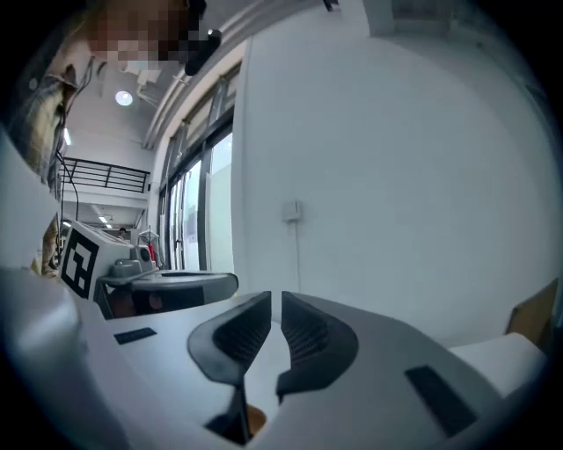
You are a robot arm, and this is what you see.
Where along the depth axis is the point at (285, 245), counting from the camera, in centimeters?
Estimated at 58.8 cm.
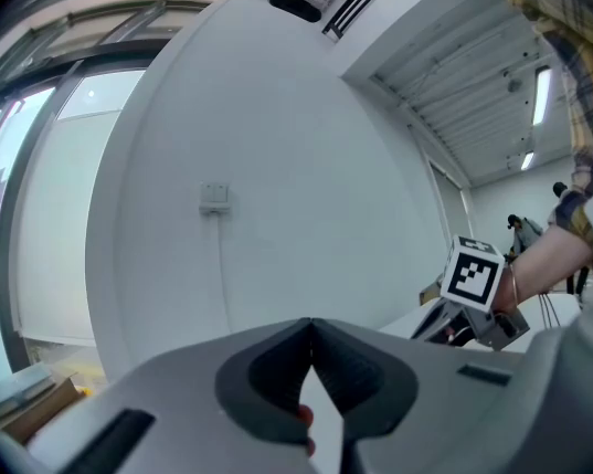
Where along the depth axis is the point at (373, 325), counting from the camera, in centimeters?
Estimated at 66.6 cm.
